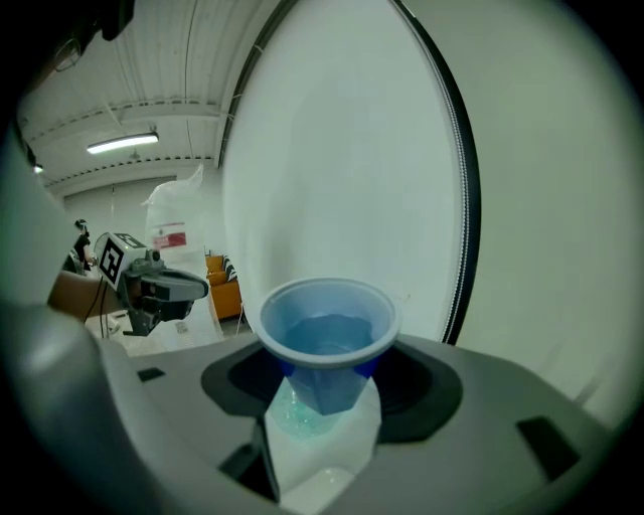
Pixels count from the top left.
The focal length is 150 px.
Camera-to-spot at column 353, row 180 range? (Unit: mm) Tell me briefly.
It's roughly 207 mm from the lens.

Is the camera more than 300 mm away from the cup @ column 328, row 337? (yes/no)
no

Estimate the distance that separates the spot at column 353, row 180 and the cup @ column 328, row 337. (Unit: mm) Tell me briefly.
Just about 204 mm.

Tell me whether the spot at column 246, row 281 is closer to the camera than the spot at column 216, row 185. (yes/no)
yes

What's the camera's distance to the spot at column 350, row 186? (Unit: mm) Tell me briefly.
Around 214 mm.

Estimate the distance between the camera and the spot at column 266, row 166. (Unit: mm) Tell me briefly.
I'd estimate 480 mm.

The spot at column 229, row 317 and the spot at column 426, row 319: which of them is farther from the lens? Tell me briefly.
The spot at column 229, row 317 is more distant.

